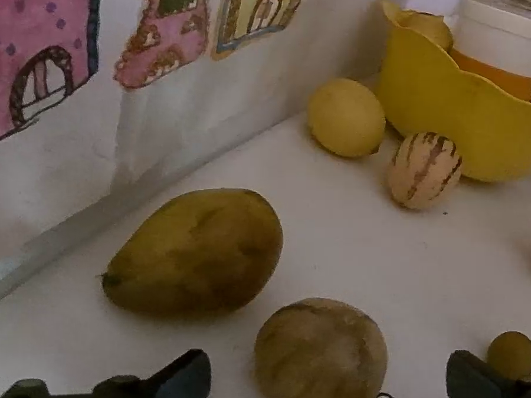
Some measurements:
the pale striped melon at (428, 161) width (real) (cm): 4.4
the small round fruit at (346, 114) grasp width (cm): 5.5
